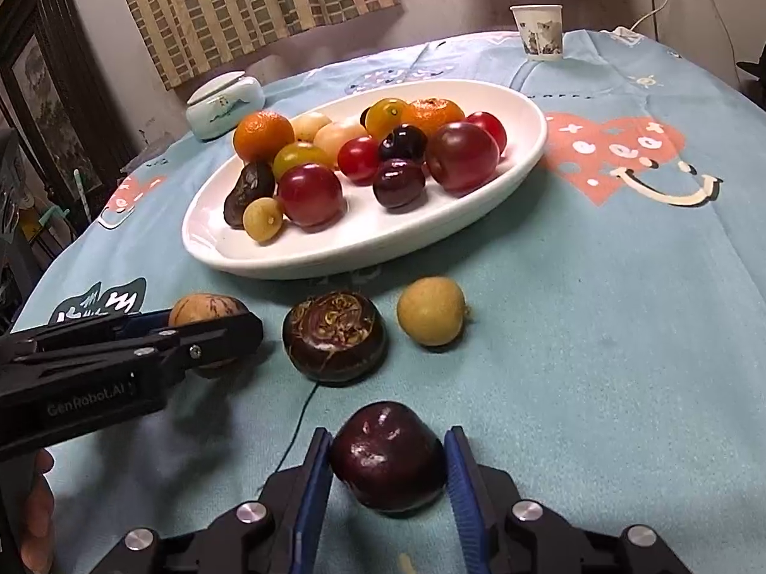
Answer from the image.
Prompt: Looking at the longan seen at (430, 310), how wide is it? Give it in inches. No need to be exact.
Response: Roughly 1 in.

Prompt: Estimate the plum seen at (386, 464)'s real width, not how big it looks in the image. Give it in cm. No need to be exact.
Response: Roughly 4 cm.

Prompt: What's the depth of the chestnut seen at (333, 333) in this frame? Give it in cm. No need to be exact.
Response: Roughly 15 cm.

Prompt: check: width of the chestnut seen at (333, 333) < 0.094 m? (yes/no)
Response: Yes.

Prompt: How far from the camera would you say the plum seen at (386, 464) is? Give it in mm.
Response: Roughly 107 mm.

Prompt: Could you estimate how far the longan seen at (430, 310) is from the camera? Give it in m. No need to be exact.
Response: Roughly 0.14 m.

